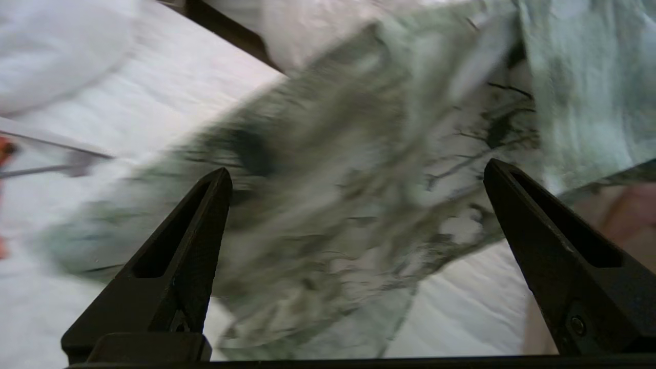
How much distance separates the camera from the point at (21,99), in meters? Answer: 0.630 meters
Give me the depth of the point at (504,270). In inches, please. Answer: 26.0 inches
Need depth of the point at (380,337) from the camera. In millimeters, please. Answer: 529 millimeters
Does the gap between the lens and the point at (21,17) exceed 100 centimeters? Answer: no
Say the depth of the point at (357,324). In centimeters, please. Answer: 53.4 centimeters
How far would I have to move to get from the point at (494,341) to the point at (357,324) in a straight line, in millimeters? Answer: 246 millimeters
